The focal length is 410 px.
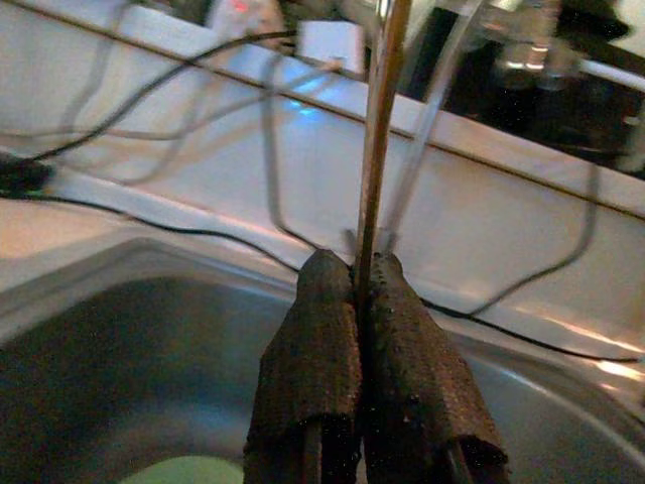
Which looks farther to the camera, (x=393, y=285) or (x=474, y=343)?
(x=474, y=343)

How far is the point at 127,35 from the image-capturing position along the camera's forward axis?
447mm

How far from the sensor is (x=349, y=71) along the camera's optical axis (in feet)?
1.425

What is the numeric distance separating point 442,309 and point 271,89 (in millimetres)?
344

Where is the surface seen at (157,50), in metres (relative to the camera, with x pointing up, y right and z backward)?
(0.208, -0.185, -0.453)

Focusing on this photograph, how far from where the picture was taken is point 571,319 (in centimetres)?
54.3

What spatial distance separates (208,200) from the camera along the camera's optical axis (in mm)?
505

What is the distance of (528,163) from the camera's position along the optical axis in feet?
1.531

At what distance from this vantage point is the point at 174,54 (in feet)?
1.478

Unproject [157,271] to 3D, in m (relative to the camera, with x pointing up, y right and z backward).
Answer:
(-0.035, -0.158, -0.388)

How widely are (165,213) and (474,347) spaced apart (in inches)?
15.82

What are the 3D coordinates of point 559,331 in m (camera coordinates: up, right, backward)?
(-0.128, 0.319, -0.537)

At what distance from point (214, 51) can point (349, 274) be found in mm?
405

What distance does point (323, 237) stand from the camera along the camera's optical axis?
510 mm

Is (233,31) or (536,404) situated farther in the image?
(233,31)

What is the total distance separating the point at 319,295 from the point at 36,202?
0.502 m

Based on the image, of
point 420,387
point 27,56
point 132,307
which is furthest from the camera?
point 27,56

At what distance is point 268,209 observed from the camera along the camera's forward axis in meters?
0.505

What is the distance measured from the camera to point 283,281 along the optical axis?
459mm

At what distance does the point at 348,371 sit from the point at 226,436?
1.385 ft

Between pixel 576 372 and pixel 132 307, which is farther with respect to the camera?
pixel 576 372

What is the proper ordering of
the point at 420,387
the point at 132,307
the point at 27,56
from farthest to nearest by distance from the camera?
the point at 27,56, the point at 132,307, the point at 420,387

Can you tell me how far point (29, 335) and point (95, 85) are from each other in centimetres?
33.5
